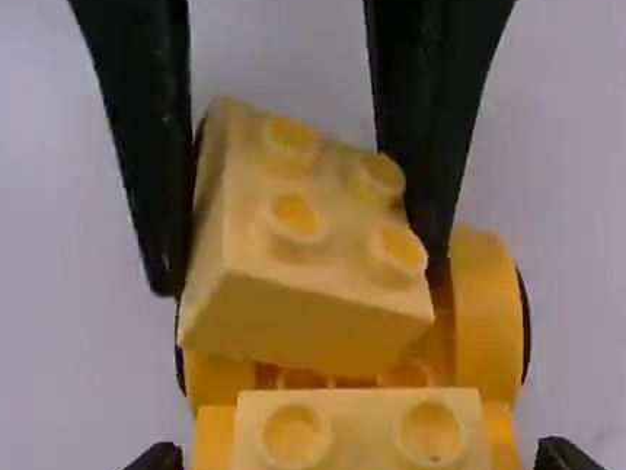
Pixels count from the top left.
The camera depth at the tilted block at pixel (299, 236) is 3.1 inches.
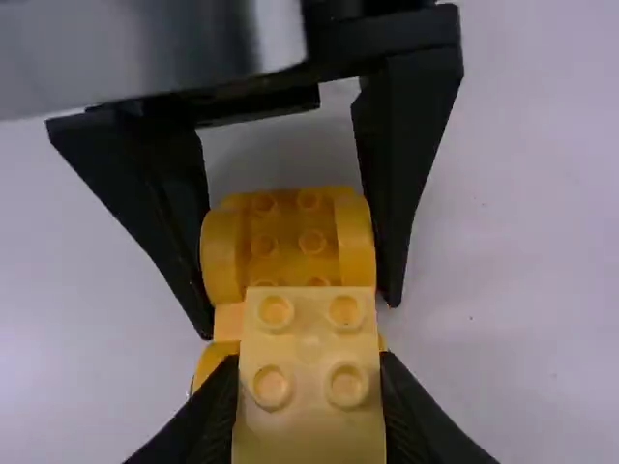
The camera depth at the pale yellow block at pixel (309, 342) is 3.5 inches.
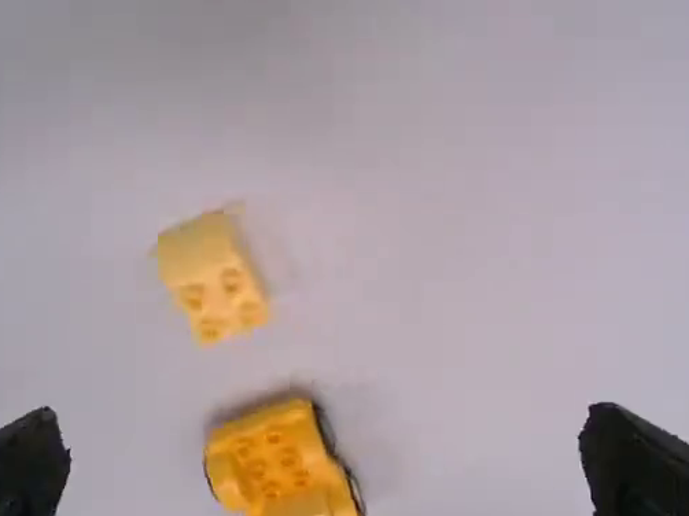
The camera depth at the studded yellow block at pixel (213, 279) is 8.1 inches.
